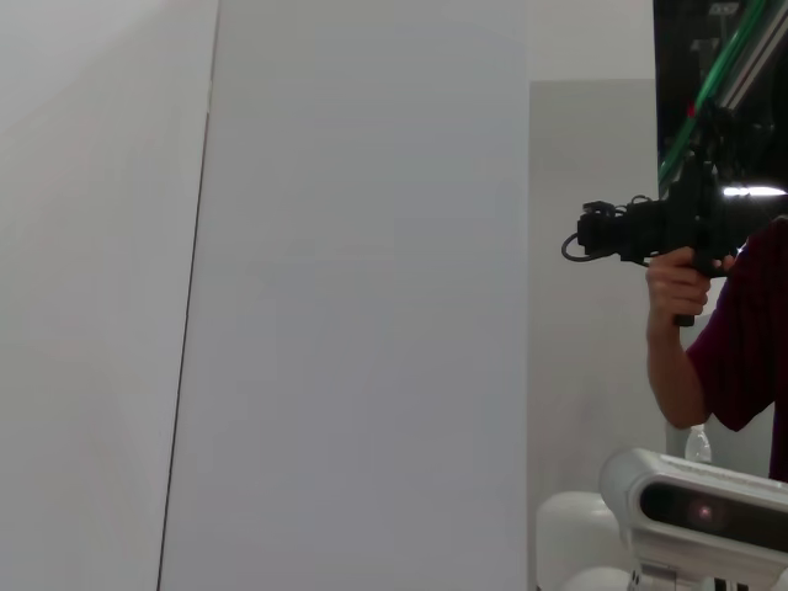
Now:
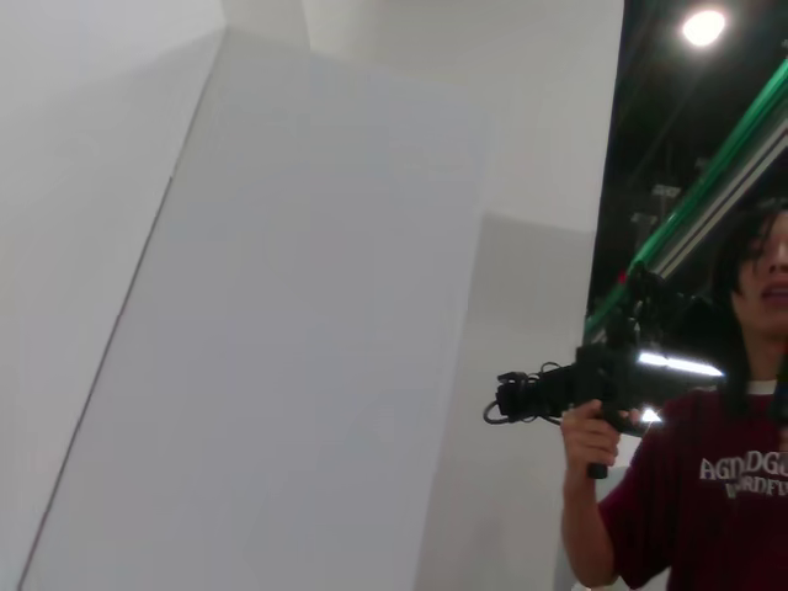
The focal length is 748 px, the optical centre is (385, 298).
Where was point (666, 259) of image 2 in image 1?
[736, 83]
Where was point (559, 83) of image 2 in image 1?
out of view
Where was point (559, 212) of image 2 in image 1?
[612, 63]
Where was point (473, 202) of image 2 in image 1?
[517, 85]
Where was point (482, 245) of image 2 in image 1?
[535, 118]
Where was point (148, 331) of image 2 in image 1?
[223, 287]
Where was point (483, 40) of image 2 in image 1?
out of view
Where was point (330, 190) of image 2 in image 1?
[367, 106]
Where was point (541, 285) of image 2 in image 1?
[605, 145]
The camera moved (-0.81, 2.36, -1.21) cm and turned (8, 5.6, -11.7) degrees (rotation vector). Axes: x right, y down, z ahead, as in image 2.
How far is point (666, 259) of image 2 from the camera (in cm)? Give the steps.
In image 1: (736, 83)
Lens distortion: small
Without the rotation = (736, 83) rotated by (-8, -5.6, 11.7) degrees = (667, 261)
Shift in y = 261 − 259 = 2 px, too small to triangulate
Estimated depth ≈ 462.7 cm
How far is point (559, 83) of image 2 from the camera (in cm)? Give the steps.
In image 1: out of view, so can't triangulate
Estimated depth ≈ 231.0 cm
